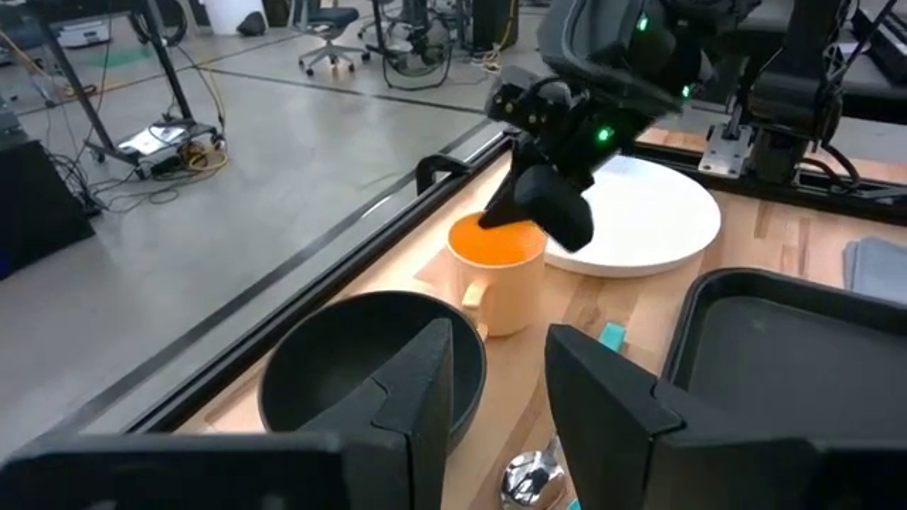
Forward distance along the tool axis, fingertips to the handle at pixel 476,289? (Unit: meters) Approx. 0.244 m
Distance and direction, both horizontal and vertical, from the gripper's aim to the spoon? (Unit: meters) Right by 0.038 m and down by 0.182 m
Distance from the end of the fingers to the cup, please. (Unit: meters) Approx. 0.318 m
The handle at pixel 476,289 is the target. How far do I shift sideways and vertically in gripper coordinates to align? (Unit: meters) Right by 0.004 m and down by 0.094 m
